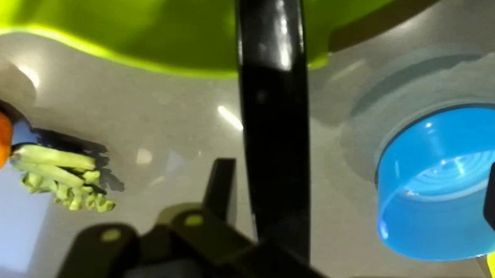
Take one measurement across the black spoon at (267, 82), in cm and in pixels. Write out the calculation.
Real size ≈ 1.8 cm
Opposite edges: (239, 84), (307, 80)
Size in pixels = √((307 − 239)² + (84 − 80)²) = 68 px
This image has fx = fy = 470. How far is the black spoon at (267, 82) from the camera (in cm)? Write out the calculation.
Distance = focal length × real size ÷ size in pixels = 470 × 1.8 ÷ 68 = 12.4 cm
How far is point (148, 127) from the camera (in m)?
0.290
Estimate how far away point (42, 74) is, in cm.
25.6
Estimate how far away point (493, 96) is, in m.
0.290
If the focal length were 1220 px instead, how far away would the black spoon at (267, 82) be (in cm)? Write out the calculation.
Distance = focal length × real size ÷ size in pixels = 1220 × 1.8 ÷ 68 = 32.3 cm
